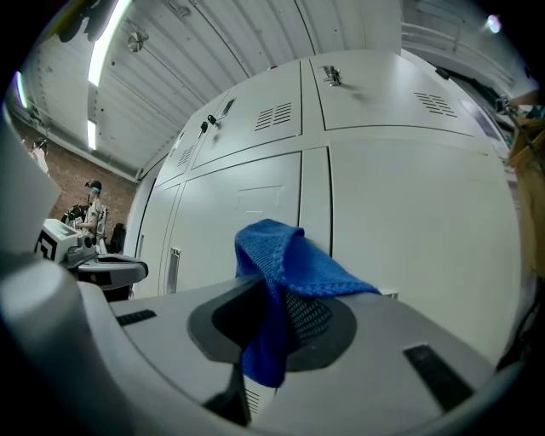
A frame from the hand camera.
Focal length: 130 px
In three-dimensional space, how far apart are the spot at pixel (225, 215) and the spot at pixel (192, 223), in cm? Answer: Looks like 8.0 cm.
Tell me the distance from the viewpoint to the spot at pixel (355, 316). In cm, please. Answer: I'd say 4.1 cm.
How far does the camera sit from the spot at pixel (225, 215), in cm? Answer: Its depth is about 17.3 cm.
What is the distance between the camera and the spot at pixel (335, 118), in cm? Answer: Roughly 14.5 cm from the viewpoint.
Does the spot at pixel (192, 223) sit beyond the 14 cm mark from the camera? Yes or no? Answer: yes
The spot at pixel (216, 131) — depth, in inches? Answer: 10.9 in, roughly.
